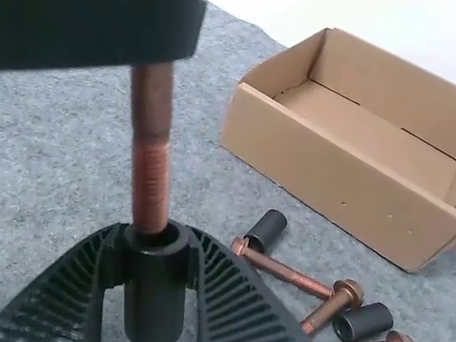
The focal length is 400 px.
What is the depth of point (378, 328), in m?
0.26
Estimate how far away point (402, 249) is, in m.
0.30
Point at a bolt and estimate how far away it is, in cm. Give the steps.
Position in the image: (265, 263)
Opposite edges: (233, 242), (328, 297)
Span in the image = √((328 − 233)² + (297 − 242)²) = 110 px
True span ≈ 7.3 cm
Distance = focal length × true span / span in the image = 400 × 7.3 / 110 = 26.5 cm
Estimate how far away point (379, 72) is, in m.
0.43
